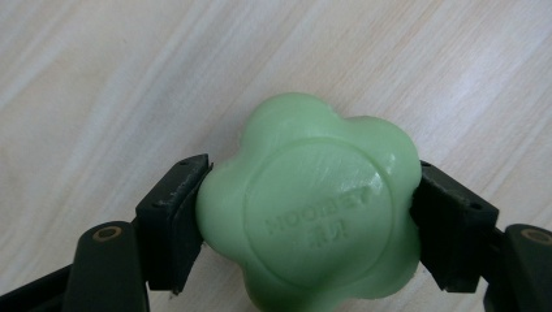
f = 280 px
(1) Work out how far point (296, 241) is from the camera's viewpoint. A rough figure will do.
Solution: About 0.07 m.
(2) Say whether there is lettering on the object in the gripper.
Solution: Yes, there is lettering pressed into its surface.
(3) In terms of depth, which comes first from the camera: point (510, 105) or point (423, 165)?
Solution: Point (423, 165) is closer to the camera.
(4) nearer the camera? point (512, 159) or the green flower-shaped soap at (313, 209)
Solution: I'd say the green flower-shaped soap at (313, 209).
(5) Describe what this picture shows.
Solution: A black two-fingered gripper is holding a light green, flower-shaped object that looks like a bar of soap over a pale wood-grain surface.
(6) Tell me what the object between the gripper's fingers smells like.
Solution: I can't tell what it smells like from a photo.
